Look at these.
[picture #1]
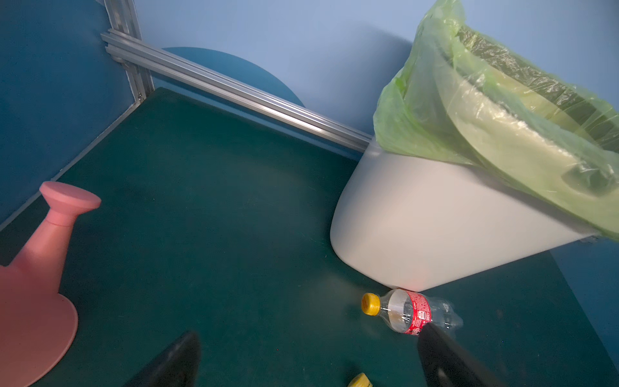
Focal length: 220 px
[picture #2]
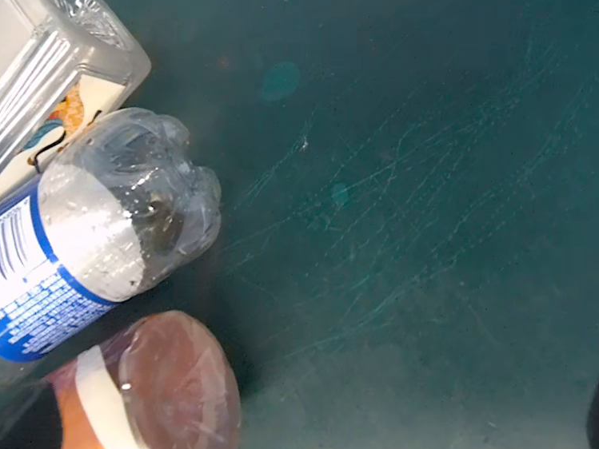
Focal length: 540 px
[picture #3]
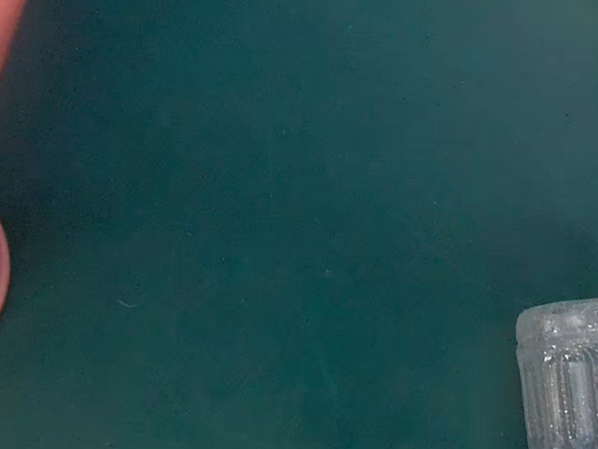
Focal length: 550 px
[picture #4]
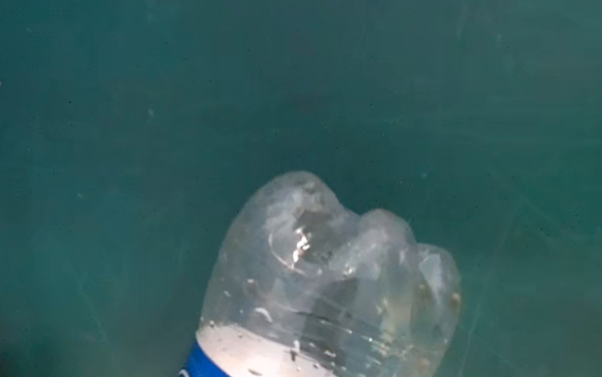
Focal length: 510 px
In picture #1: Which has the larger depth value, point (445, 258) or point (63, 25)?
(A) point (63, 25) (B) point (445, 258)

A

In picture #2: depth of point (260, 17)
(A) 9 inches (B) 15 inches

A

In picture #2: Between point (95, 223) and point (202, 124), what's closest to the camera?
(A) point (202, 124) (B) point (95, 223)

B

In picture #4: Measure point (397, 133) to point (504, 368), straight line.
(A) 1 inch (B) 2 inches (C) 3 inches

C

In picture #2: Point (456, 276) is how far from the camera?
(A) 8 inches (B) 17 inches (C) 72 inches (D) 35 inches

A

